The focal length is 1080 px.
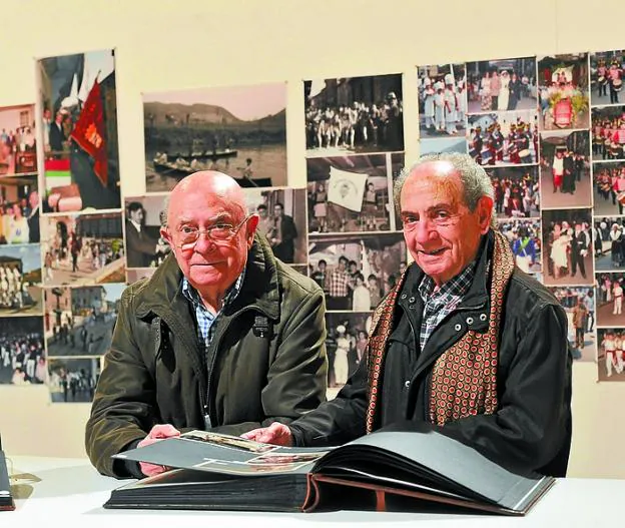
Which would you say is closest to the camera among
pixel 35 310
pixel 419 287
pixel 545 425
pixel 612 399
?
pixel 545 425

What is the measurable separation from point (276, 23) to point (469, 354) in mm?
2274

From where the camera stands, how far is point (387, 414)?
8.35 ft

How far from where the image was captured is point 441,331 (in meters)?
2.49

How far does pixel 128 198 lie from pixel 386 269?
1.14m

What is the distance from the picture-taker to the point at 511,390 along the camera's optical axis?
2234 mm

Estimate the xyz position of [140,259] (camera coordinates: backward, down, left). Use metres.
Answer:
(-4.57, -0.02, 0.73)

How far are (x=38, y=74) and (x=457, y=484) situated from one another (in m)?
3.46

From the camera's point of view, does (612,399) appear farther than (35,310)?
No

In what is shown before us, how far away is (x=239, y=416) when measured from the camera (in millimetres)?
2879

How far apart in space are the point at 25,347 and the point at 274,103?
156 cm

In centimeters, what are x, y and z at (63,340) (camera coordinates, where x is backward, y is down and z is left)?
(-469, 33, 108)

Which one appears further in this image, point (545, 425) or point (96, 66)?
point (96, 66)

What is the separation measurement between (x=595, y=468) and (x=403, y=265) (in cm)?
106

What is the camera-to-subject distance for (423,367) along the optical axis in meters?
2.48

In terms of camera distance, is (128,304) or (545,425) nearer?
(545,425)

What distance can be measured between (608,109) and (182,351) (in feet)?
6.50

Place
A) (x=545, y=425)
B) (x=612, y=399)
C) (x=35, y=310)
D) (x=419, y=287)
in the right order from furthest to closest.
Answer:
1. (x=35, y=310)
2. (x=612, y=399)
3. (x=419, y=287)
4. (x=545, y=425)

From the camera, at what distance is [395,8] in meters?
4.16

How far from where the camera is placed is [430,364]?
2480 mm

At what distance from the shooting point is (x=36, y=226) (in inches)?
186

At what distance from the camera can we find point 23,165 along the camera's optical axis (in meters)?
4.70

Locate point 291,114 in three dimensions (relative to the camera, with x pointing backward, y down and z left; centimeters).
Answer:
(-431, -60, 8)
